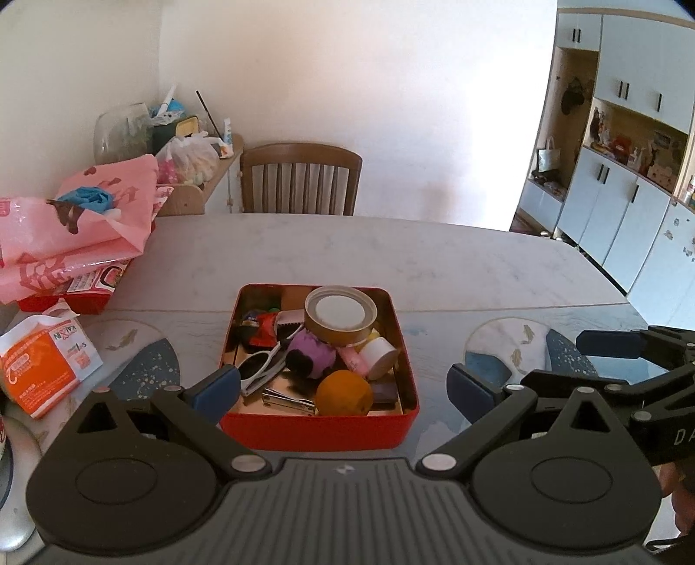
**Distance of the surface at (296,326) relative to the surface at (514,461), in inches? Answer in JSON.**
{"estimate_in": 13.1}

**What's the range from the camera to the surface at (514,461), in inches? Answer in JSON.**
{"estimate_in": 2.0}

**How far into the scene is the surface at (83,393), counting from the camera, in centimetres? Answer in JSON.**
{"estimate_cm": 28.0}

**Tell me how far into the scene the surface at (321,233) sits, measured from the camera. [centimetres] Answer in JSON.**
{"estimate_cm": 62.6}

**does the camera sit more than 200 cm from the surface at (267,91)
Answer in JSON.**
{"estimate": false}

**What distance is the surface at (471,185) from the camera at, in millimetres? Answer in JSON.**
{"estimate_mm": 1346}

